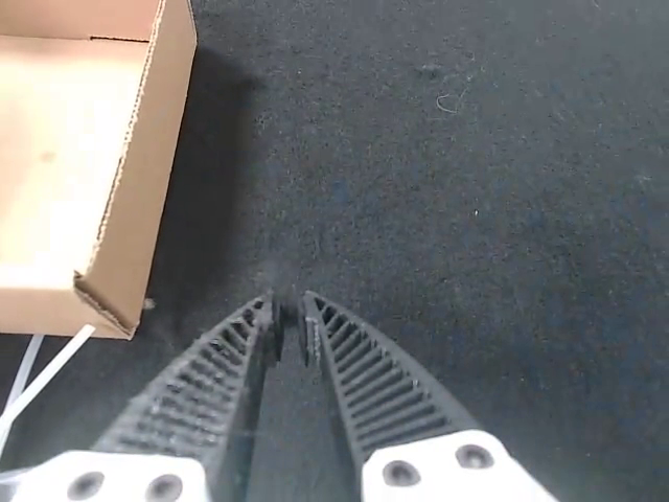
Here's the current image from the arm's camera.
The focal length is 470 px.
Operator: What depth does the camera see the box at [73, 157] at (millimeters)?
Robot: Its depth is about 205 mm.
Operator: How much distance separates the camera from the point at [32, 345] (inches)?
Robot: About 6.7 in from the camera.
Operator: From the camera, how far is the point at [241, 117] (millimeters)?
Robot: Depth: 223 mm.
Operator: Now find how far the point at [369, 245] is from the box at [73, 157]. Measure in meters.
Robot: I get 0.133 m.
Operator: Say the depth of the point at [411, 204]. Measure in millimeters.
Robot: 208 mm, roughly.
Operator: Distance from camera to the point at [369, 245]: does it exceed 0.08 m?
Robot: Yes
